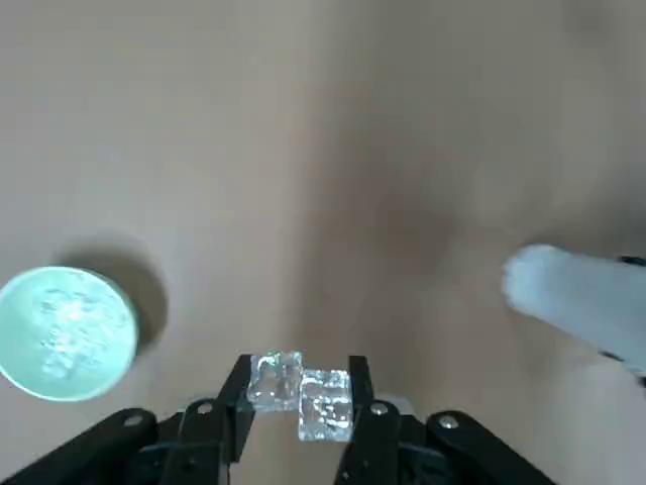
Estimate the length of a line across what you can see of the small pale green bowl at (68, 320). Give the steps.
Real span ≈ 13.2 cm
Edge pixels: (69, 268), (69, 400)
Apparent span = 400 - 268 = 132 px
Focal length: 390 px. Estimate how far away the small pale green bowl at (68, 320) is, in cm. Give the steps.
Distance = focal length · real span / apparent span = 390 · 13.2 / 132 = 39.0 cm
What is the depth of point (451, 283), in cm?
46.3
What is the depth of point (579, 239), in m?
0.472
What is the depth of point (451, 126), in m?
0.440
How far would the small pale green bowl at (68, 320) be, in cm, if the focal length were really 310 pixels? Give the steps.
Distance = focal length · real span / apparent span = 310 · 13.2 / 132 = 31.0 cm
